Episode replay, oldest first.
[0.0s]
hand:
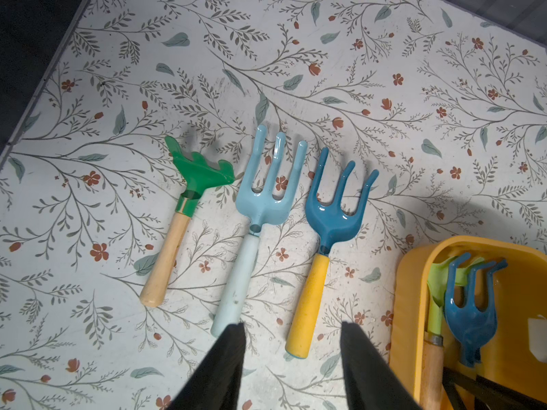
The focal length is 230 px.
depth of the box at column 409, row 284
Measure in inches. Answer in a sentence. The depth of the box at column 409, row 284 is 9.3 in.
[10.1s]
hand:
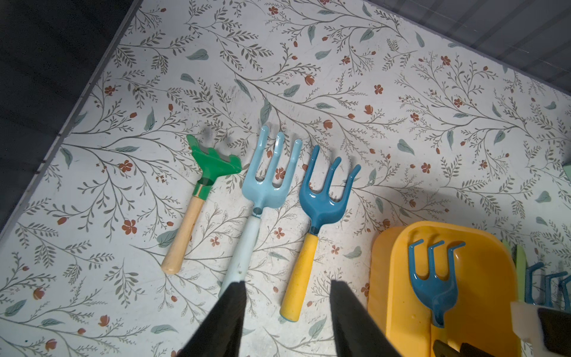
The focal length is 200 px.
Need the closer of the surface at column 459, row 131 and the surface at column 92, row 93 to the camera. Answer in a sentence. The surface at column 459, row 131 and the surface at column 92, row 93 differ in depth, and the closer of them is the surface at column 92, row 93.
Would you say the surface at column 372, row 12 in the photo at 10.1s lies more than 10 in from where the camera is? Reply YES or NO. YES
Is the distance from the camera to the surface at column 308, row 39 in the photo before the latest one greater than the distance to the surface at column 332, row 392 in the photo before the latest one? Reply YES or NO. YES
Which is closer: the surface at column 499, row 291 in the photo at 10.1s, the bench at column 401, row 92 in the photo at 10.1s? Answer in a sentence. Of the surface at column 499, row 291 in the photo at 10.1s and the bench at column 401, row 92 in the photo at 10.1s, the one in front from the camera's view is the surface at column 499, row 291 in the photo at 10.1s.
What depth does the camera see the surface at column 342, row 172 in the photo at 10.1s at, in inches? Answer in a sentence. Along the camera's viewing axis, the surface at column 342, row 172 in the photo at 10.1s is 11.9 in out.
